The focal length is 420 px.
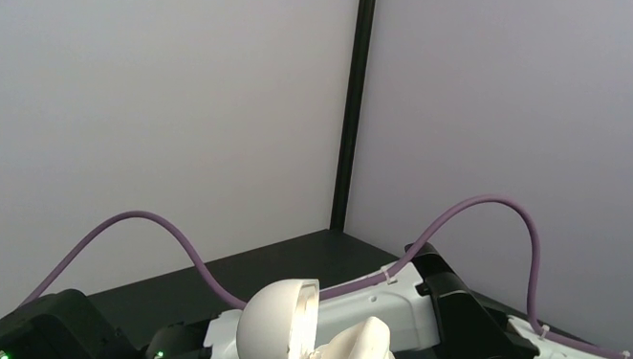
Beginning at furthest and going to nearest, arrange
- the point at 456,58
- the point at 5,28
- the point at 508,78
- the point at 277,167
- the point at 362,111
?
the point at 362,111 → the point at 277,167 → the point at 456,58 → the point at 508,78 → the point at 5,28

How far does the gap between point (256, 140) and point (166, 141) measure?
19.4cm

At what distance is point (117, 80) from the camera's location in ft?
2.18

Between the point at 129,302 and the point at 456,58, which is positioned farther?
the point at 456,58

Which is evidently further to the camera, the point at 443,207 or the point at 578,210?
the point at 443,207

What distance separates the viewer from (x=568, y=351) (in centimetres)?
34.1

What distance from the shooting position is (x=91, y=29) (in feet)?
2.04

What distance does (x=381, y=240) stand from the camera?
1038 mm

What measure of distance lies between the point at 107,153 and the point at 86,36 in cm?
17.4

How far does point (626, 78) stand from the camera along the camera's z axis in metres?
0.66

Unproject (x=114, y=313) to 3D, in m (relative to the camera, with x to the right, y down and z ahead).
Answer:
(-0.313, 0.209, 0.668)

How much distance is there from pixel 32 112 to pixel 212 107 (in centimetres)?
27.7

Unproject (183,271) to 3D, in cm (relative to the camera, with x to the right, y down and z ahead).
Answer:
(-25.4, 17.7, 81.7)

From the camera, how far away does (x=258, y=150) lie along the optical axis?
2.930 ft

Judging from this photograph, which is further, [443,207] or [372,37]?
[372,37]

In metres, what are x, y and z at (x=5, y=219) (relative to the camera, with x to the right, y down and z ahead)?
(-0.432, 0.056, 0.611)

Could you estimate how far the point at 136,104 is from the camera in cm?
69.4

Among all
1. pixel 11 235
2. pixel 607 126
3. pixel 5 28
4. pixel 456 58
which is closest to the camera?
pixel 5 28

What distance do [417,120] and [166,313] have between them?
0.64 m

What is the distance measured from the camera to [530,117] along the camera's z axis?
76.7cm

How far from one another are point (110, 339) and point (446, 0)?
84.6 centimetres

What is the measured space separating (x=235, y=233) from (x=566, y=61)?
73.0 centimetres

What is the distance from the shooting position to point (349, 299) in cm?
32.0
